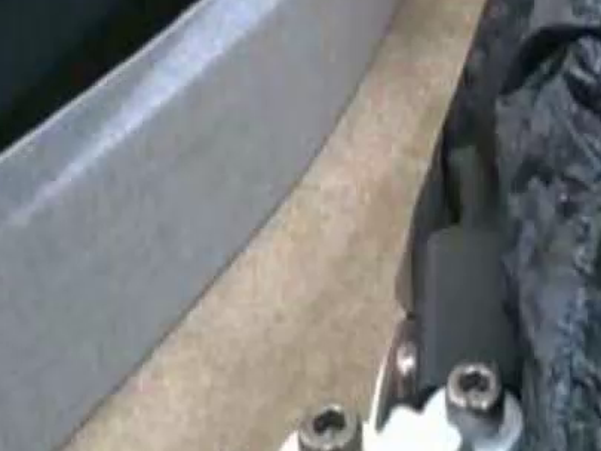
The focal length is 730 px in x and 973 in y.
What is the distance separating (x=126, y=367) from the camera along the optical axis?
2.115 feet

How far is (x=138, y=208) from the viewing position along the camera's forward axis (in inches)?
23.15

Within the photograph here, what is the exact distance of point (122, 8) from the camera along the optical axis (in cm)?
56.2

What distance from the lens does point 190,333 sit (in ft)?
2.21

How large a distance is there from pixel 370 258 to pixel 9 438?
31.6 cm

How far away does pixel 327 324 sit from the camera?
2.192 feet

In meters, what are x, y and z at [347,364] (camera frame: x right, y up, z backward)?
(0.044, -0.091, -0.642)

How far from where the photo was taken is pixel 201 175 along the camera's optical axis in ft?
2.06

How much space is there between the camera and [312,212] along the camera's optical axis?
743mm

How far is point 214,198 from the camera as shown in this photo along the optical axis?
65.1cm

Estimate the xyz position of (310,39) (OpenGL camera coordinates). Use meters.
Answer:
(0.013, 0.134, -0.705)

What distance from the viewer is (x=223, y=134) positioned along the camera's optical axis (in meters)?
0.63

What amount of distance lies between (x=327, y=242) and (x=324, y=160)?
8.7cm

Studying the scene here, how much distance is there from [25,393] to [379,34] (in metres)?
0.48

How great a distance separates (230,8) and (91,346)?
0.761 ft

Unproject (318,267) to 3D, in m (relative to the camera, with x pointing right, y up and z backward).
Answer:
(0.020, -0.030, -0.704)
